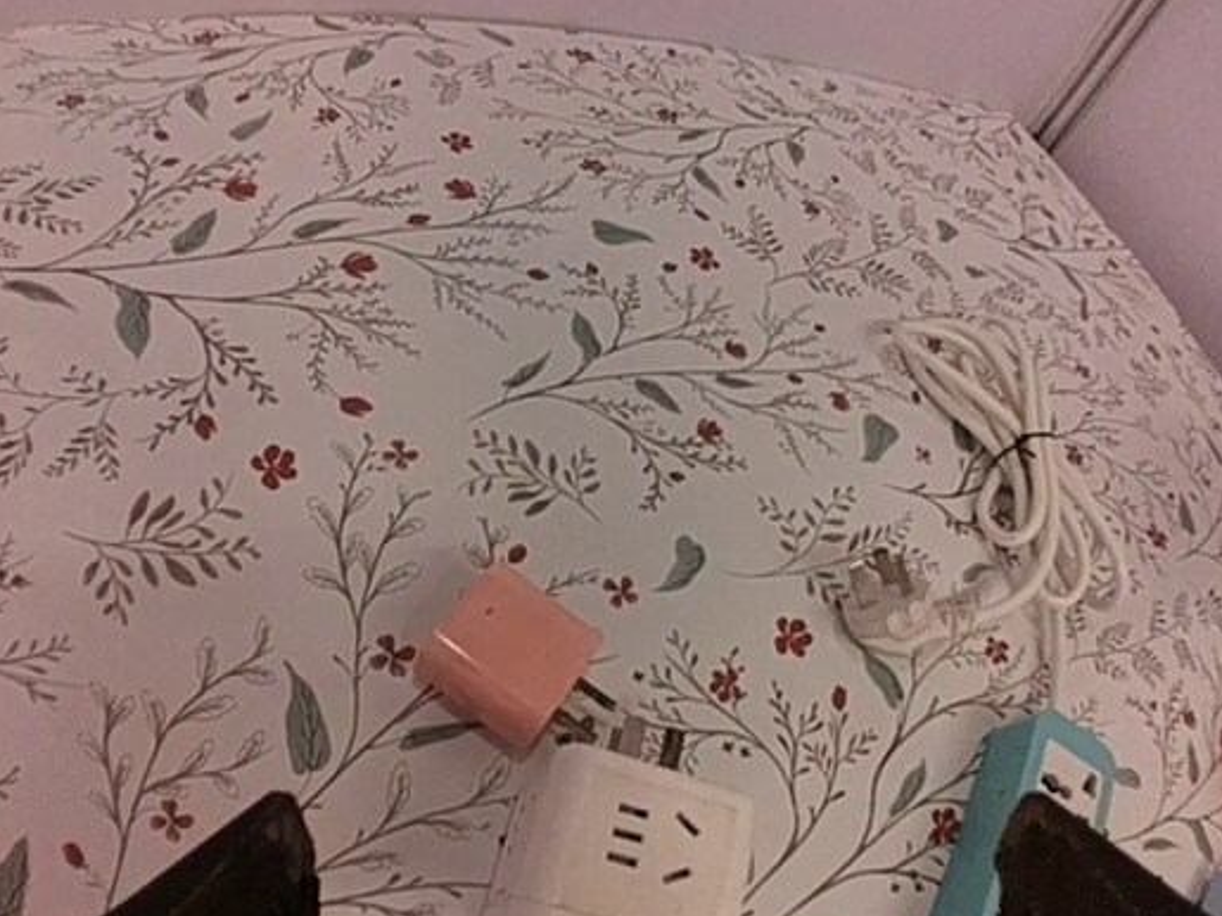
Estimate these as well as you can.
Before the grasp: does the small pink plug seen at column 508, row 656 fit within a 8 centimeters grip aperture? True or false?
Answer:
True.
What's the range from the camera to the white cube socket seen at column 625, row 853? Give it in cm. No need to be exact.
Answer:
18 centimeters.
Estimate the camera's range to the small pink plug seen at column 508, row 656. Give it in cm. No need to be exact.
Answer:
23 centimeters.
